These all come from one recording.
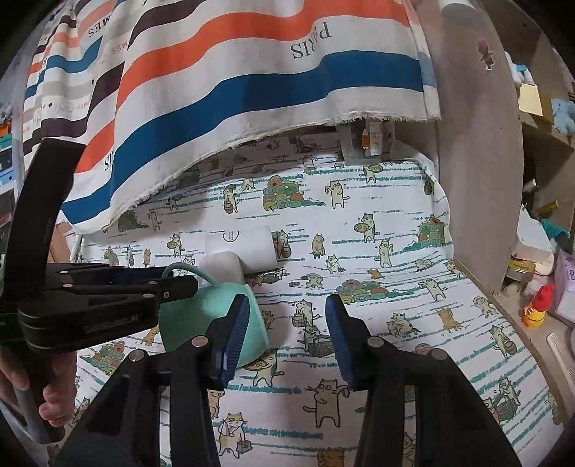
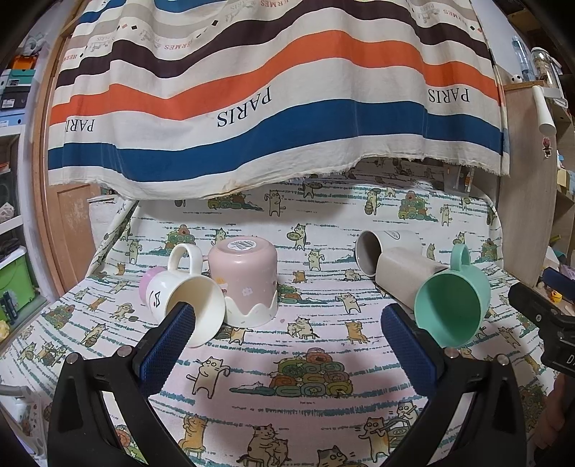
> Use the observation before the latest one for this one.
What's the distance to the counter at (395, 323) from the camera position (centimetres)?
Close to 22.2cm.
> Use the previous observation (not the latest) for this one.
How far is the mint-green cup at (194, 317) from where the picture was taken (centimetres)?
About 16.0cm.
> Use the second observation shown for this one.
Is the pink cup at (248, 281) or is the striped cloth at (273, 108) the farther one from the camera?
The striped cloth sits farther back.
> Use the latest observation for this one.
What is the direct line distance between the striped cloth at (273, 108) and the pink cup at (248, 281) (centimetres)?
They're about 25.6cm apart.
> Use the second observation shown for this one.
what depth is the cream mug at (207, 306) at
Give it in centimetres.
Estimated at 24.4cm.
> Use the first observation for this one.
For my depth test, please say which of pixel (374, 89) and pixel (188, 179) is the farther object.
Looks like pixel (188, 179).
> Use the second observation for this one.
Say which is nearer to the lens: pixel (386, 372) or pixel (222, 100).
Pixel (386, 372).
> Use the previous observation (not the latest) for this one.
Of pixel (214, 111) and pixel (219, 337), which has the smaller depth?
Pixel (219, 337), it seems.
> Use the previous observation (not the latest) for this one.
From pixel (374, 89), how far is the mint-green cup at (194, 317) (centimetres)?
Around 36.3cm, point to point.
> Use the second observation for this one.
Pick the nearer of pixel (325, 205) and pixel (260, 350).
Pretty sure it's pixel (260, 350).
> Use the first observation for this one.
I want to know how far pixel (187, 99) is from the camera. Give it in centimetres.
Somewhere near 29.6cm.
